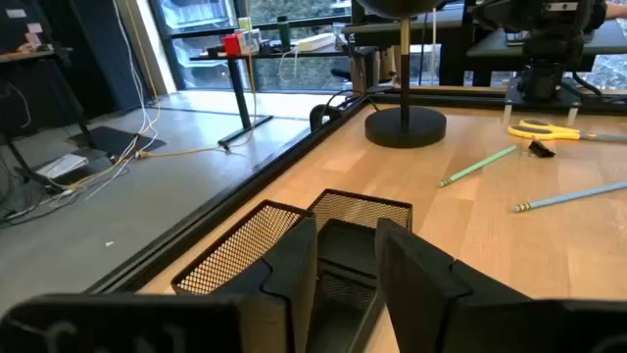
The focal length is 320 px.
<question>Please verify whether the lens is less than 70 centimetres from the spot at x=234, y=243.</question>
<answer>Yes.</answer>
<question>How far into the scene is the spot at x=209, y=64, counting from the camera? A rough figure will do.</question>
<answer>422 centimetres.</answer>
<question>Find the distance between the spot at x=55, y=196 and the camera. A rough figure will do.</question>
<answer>239 centimetres.</answer>
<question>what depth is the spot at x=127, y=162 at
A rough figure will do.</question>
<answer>277 centimetres.</answer>
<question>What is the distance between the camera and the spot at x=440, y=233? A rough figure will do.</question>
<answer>36 centimetres.</answer>
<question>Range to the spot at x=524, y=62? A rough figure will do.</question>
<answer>63 centimetres.</answer>
